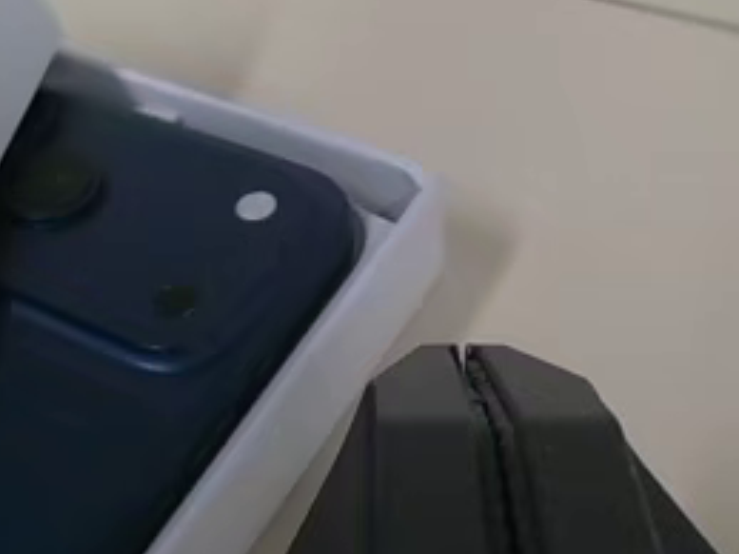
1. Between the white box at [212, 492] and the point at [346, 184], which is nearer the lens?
white box at [212, 492]
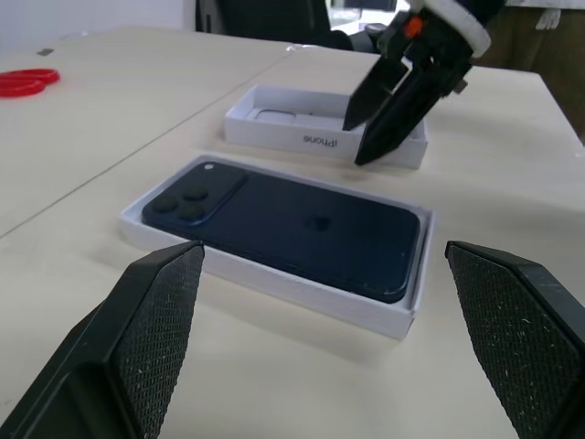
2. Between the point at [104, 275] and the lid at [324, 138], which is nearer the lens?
point at [104, 275]
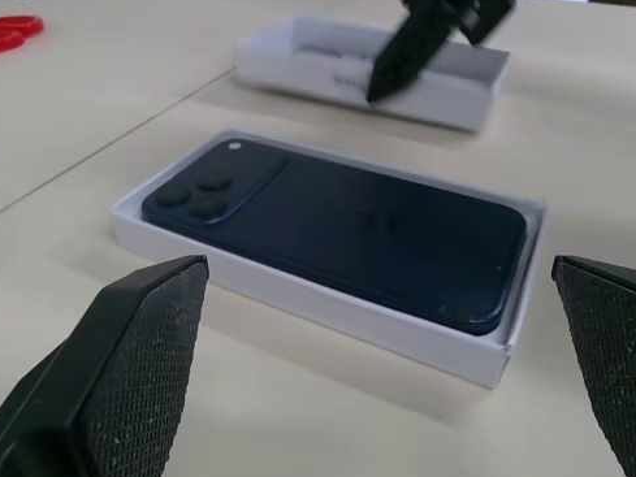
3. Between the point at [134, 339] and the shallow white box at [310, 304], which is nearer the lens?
point at [134, 339]
